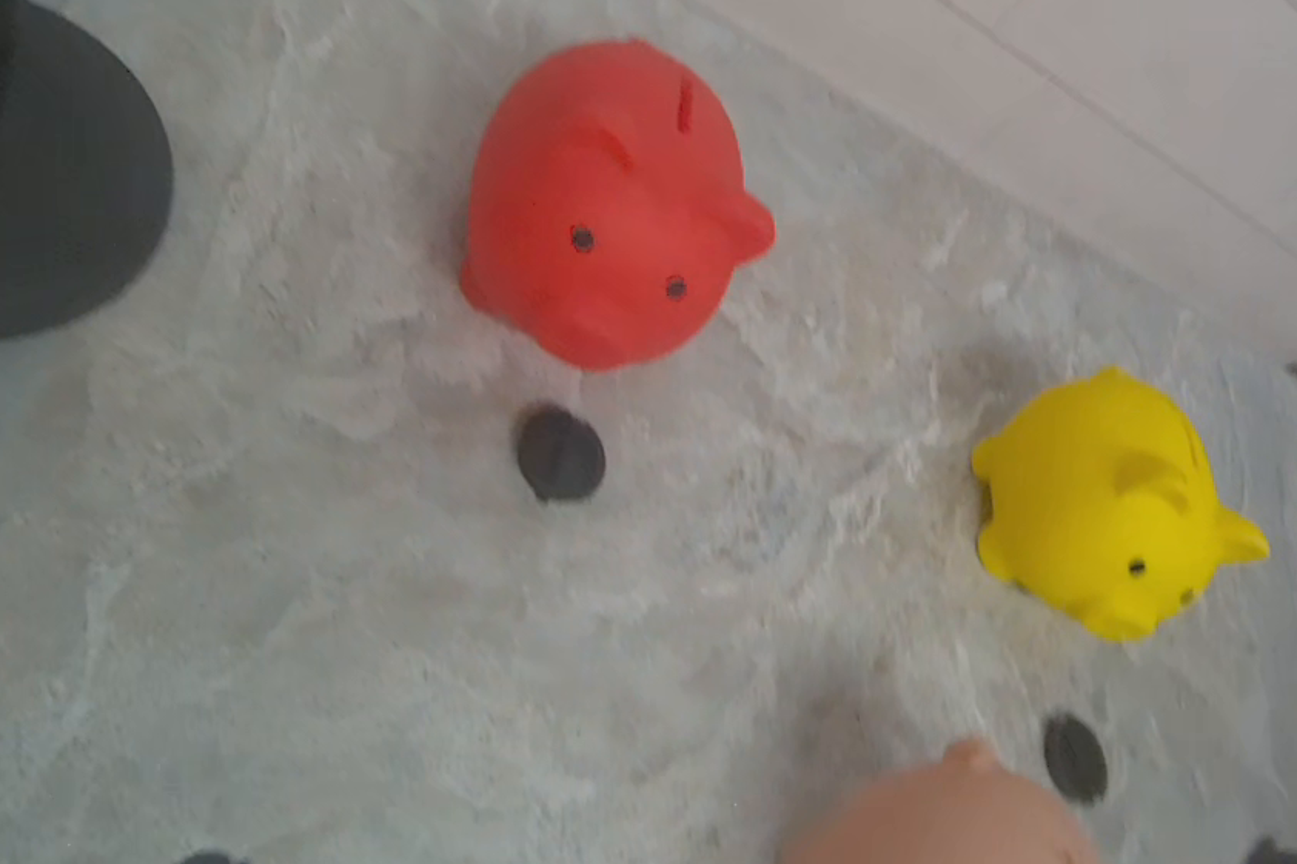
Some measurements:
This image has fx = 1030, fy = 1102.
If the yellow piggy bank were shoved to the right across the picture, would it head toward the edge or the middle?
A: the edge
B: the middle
A: the edge
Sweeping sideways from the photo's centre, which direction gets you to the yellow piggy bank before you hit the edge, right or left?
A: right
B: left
A: right
